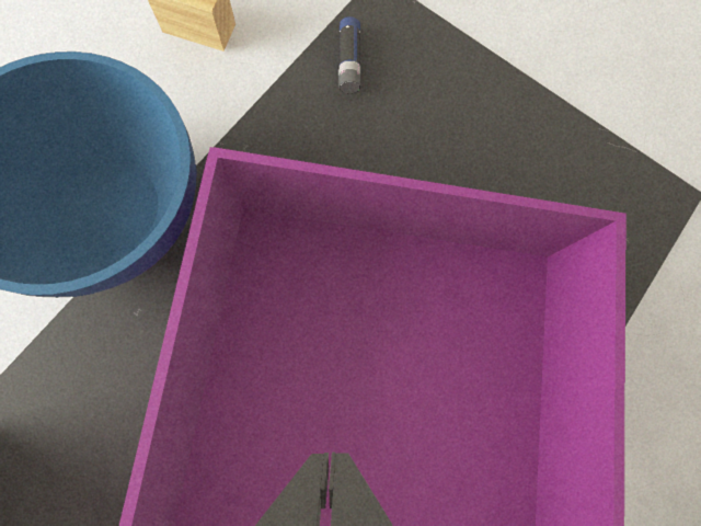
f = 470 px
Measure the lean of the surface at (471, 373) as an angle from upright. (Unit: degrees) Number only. 90
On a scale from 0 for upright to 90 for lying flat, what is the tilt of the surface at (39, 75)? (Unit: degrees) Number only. 4
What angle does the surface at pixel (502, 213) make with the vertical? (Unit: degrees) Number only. 0
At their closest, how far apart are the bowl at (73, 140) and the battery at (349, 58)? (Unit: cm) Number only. 11
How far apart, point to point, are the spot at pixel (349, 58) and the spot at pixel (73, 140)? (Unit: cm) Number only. 18
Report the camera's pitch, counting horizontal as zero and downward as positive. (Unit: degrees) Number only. 76
